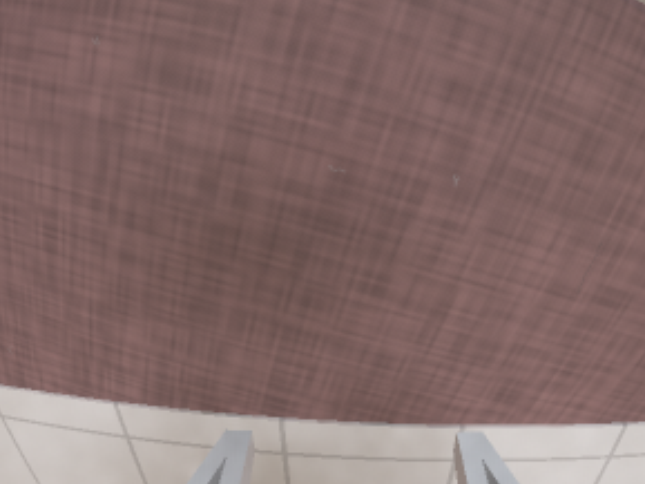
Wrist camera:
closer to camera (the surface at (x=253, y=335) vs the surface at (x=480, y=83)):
the surface at (x=480, y=83)
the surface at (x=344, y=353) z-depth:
15.4 cm
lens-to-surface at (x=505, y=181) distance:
12.4 cm
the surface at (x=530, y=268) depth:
13.5 cm
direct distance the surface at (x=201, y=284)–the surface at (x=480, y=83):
8.7 cm
